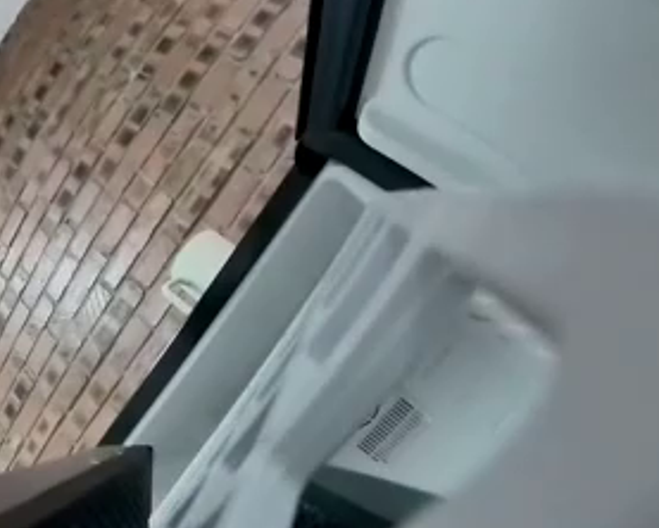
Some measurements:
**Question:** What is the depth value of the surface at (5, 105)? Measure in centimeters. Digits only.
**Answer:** 69.6

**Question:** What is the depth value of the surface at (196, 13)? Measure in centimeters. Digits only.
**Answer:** 68.7

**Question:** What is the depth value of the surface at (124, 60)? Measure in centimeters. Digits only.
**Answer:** 68.5

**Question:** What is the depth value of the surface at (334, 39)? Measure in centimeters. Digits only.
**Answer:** 16.7

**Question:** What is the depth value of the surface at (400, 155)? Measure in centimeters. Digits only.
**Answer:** 19.3

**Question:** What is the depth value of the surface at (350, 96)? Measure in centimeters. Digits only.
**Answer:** 19.4

